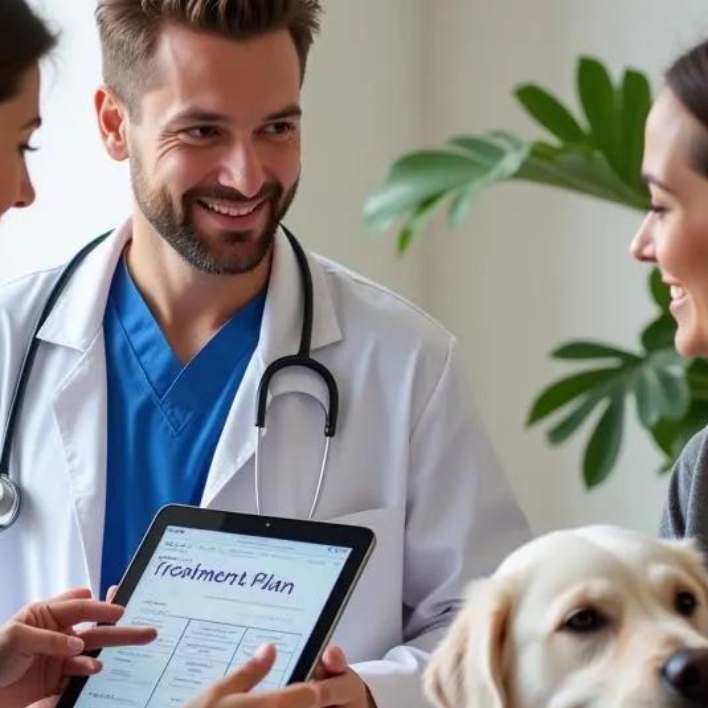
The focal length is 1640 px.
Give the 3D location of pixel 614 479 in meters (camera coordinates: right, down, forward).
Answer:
(0.54, 0.26, 3.40)

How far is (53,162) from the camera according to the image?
9.52ft

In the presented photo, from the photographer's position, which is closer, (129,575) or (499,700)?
(499,700)

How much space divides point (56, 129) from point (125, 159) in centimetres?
74

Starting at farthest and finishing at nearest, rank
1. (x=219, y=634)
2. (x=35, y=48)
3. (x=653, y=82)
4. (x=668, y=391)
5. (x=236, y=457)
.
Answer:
(x=653, y=82) → (x=668, y=391) → (x=236, y=457) → (x=219, y=634) → (x=35, y=48)

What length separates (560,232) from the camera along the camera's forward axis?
3.46 metres

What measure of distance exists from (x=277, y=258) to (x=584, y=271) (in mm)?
1485

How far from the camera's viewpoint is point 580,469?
3.47m

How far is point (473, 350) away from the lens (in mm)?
3576

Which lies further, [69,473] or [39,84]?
[69,473]

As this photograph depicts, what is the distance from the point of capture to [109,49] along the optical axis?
2.13 m

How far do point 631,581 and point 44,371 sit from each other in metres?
0.90

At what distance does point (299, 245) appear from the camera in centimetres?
209

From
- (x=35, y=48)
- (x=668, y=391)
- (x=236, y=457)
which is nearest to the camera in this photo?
(x=35, y=48)

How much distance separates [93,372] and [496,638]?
0.77m

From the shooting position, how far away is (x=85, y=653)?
1583 mm

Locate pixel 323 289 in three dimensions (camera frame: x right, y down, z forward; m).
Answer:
(-0.04, -0.08, 2.04)

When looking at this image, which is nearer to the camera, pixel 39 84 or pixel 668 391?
pixel 39 84

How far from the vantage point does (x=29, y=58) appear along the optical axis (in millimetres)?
1304

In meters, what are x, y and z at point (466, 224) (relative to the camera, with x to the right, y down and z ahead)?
(0.24, -0.28, 3.57)

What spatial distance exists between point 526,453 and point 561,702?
7.11 feet

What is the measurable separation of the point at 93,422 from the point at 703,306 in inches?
30.4

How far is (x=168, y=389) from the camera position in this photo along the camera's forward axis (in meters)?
2.00
